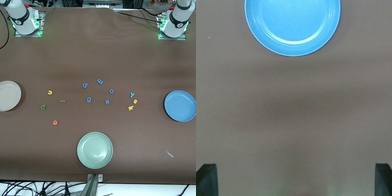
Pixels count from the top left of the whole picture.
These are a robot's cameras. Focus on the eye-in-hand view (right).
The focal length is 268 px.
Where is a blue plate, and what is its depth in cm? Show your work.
Location: (292, 7)
Edge pixels: (244, 7), (340, 7)
Span in pixels = 340 − 244 = 96 px
Actual span ≈ 19.9 cm
Distance from the camera = focal length × actual span / span in pixels = 268 × 19.9 / 96 = 55.6 cm
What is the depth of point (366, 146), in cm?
66.9
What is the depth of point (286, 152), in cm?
66.8
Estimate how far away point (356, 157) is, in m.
0.68
